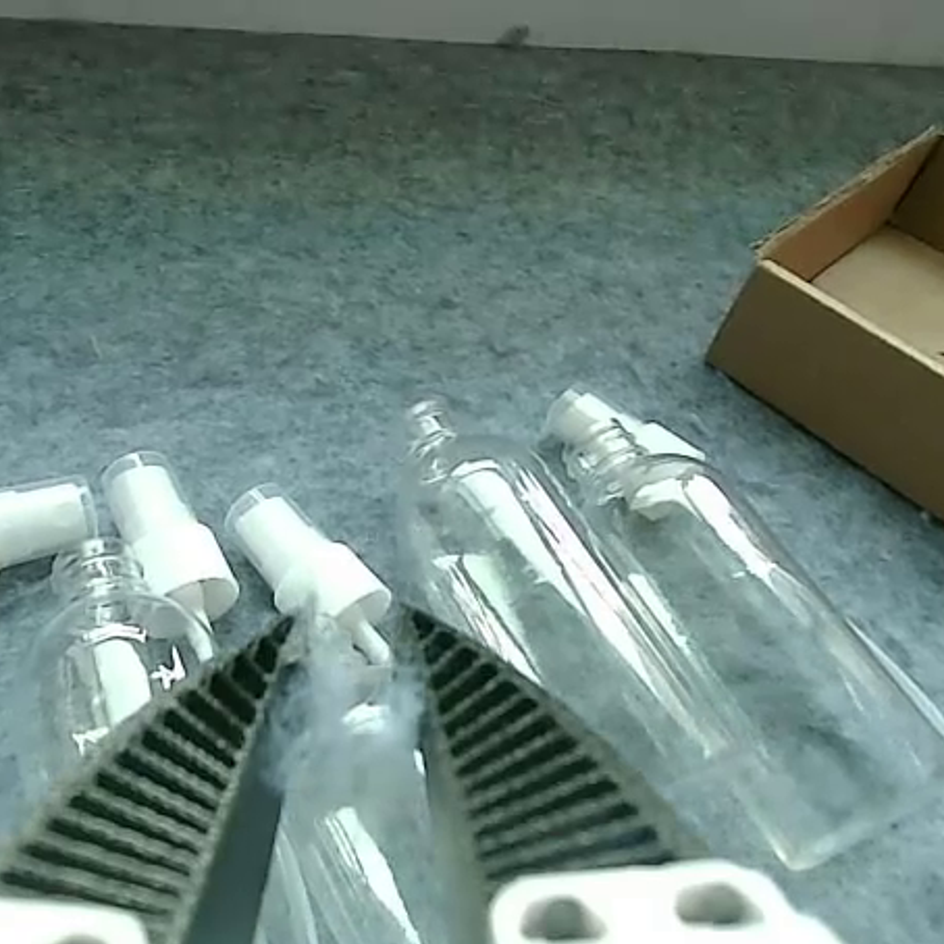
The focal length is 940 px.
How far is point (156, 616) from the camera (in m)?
0.198
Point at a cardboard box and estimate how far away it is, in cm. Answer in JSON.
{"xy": [868, 327], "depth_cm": 27.0}
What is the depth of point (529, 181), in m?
0.374
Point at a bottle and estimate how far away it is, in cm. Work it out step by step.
Pixel: (843, 749)
Opposite edges: (575, 391), (880, 825)
Span in the image = √((880 − 575)² + (825 − 391)²) = 530 px
Physical span ≈ 13.2 cm
Depth = focal length × physical span / span in the image = 940 × 13.2 / 530 = 23.4 cm
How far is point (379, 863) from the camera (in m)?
0.189
